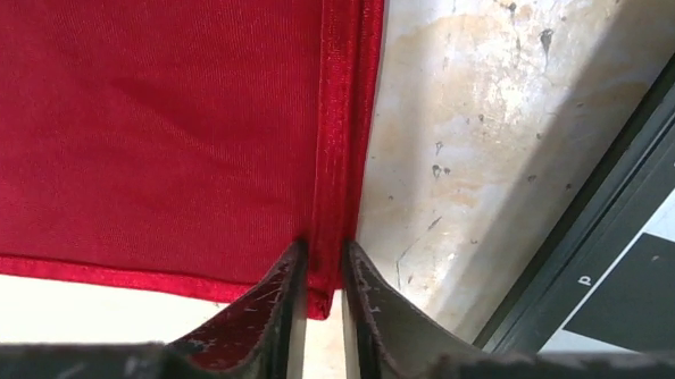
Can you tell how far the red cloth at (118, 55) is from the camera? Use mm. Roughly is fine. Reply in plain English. Around 123 mm.
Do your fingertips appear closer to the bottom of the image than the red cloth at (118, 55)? Yes.
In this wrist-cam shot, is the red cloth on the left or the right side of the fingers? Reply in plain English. It's left for the red cloth.
